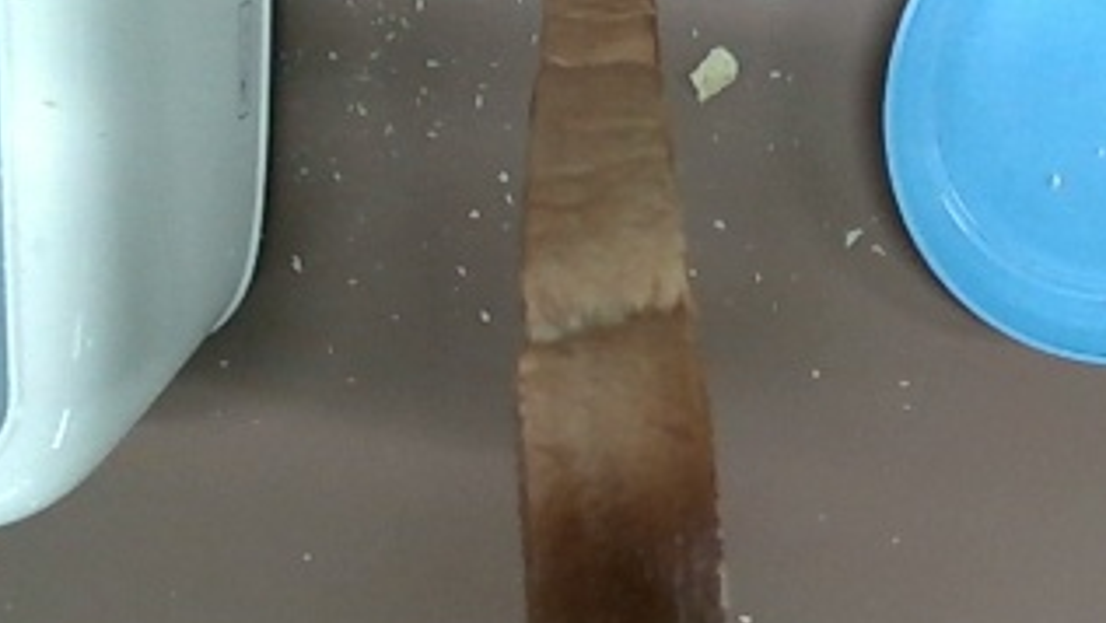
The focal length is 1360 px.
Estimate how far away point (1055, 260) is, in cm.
50.5
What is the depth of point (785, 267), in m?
0.508
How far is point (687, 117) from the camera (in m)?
0.487
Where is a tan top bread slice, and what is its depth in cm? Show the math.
Pixel: (617, 442)
Edge pixels: (520, 378), (698, 367)
Size in the image = sqrt((698 - 520)**2 + (378 - 367)**2) = 178 px
Actual size ~ 1.8 cm
Distance from the camera = focal length * actual size / size in the image = 1360 * 1.8 / 178 = 13.8 cm
